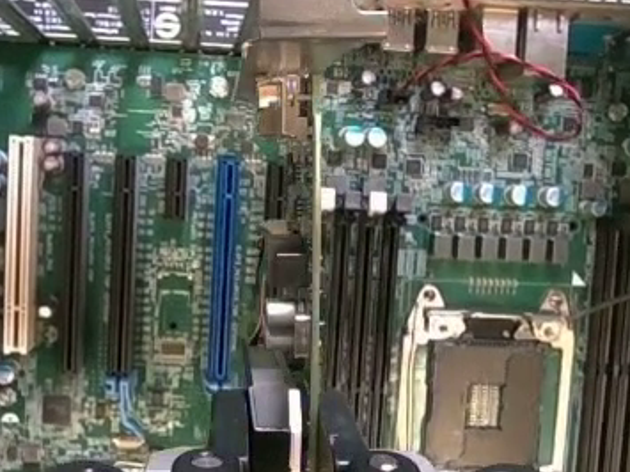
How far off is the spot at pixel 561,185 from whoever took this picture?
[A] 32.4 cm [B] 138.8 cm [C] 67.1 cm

[A] 32.4 cm

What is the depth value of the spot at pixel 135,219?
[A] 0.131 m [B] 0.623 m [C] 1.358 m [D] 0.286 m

[D] 0.286 m

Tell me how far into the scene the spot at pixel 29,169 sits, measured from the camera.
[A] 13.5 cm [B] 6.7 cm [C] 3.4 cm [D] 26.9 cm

[D] 26.9 cm

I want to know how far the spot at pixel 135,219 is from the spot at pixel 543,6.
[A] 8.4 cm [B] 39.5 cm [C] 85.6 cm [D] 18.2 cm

[D] 18.2 cm

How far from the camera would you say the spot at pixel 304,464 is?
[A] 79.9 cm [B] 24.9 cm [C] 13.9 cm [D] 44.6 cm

[C] 13.9 cm

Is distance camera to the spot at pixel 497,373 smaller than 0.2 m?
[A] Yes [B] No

[B] No

